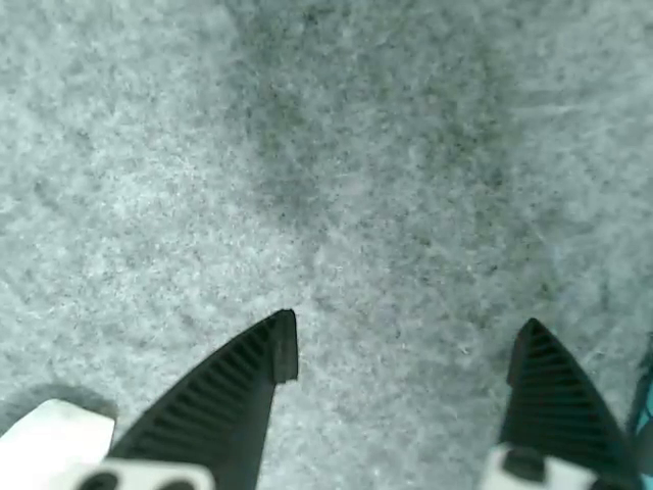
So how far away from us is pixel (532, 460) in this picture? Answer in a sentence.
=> The camera is separated from pixel (532, 460) by 7.4 cm.
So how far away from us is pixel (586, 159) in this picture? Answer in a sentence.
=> The camera is separated from pixel (586, 159) by 13.7 cm.
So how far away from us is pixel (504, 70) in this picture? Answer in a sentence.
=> The camera is separated from pixel (504, 70) by 12.6 cm.
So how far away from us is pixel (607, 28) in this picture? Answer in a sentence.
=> The camera is separated from pixel (607, 28) by 12.2 cm.
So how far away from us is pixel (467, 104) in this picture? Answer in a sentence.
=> The camera is separated from pixel (467, 104) by 12.9 cm.
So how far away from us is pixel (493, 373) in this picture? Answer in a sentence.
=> The camera is separated from pixel (493, 373) by 17.1 cm.
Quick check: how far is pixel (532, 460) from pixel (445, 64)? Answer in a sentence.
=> Taking depth into account, pixel (532, 460) and pixel (445, 64) are 9.7 cm apart.
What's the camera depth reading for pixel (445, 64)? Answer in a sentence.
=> Pixel (445, 64) sits 12.5 cm from the camera.
